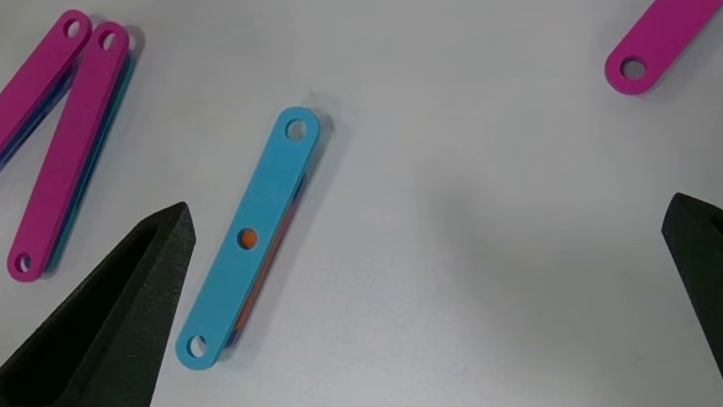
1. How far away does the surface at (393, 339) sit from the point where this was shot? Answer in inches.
9.7 inches
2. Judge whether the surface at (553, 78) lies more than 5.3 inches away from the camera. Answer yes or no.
yes
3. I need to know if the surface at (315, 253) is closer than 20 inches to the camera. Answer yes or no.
yes
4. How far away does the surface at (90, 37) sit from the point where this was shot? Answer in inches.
11.9 inches
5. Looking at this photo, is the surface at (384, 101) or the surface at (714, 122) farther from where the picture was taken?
the surface at (384, 101)
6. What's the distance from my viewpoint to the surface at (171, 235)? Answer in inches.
4.6 inches
